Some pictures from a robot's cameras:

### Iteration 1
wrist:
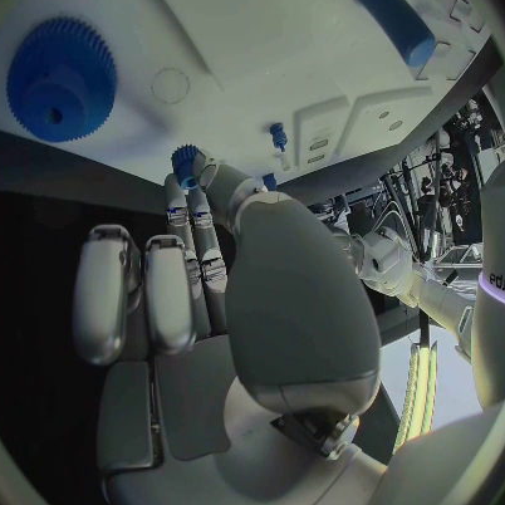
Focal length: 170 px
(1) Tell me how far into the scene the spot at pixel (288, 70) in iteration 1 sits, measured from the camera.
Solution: Maybe 0.086m.
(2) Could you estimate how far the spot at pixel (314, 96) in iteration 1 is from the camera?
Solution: The camera is 0.114m from the spot at pixel (314, 96) in iteration 1.

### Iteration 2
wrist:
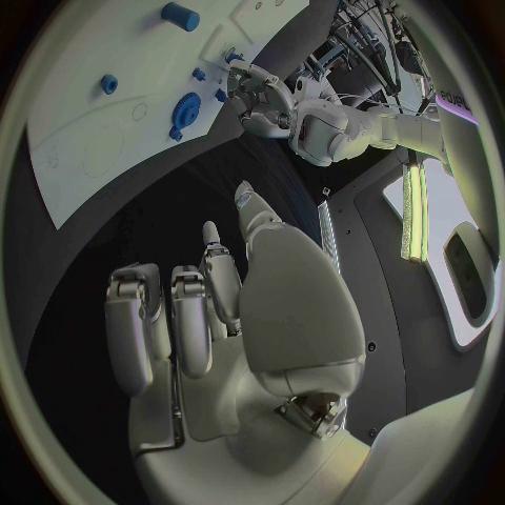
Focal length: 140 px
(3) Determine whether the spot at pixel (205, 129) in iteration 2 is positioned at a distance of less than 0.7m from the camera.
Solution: Yes
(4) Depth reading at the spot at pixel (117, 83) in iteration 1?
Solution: Looks like 0.057m.
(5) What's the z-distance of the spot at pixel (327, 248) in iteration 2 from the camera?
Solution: The spot at pixel (327, 248) in iteration 2 sits about 1.773m away.
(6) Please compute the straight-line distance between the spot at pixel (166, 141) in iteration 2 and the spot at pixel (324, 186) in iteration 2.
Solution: approx 2.643m
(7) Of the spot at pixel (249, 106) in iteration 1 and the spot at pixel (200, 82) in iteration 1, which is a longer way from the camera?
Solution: the spot at pixel (249, 106) in iteration 1
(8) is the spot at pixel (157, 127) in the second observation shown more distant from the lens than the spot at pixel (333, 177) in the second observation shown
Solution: No
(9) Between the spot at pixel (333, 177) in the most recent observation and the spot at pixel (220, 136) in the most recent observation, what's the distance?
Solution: That's roughly 2.353m.
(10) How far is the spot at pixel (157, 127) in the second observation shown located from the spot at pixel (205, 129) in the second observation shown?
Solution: It's about 0.190m.
